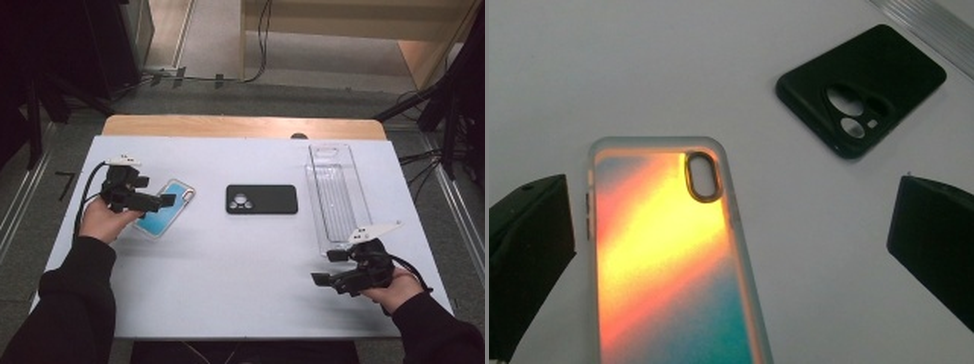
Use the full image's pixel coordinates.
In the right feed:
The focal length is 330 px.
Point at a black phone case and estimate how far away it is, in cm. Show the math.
Position in the image: (861, 86)
Edge pixels: (830, 50), (897, 123)
Size in the image = √((897 − 830)² + (123 − 50)²) = 99 px
Physical size ≈ 7.6 cm
Depth = focal length × physical size / size in the image = 330 × 7.6 / 99 = 25.3 cm
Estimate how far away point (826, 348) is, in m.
0.157
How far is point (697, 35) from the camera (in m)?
0.247
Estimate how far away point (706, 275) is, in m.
0.161
